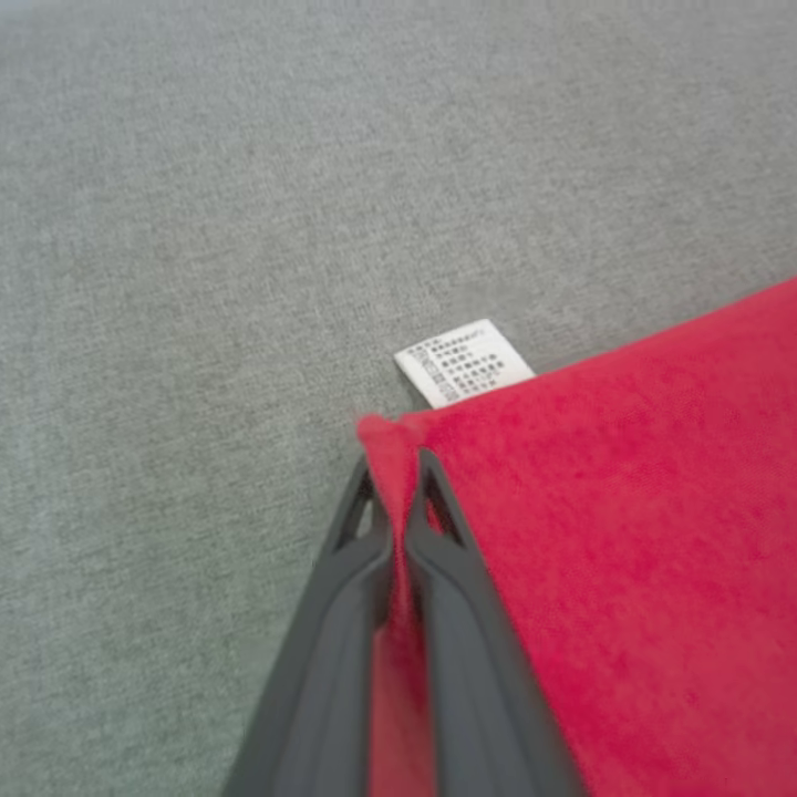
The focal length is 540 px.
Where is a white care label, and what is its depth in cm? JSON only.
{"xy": [463, 361], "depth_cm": 13.0}
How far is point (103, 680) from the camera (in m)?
0.108
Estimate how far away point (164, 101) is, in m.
0.169
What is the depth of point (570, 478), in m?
0.117
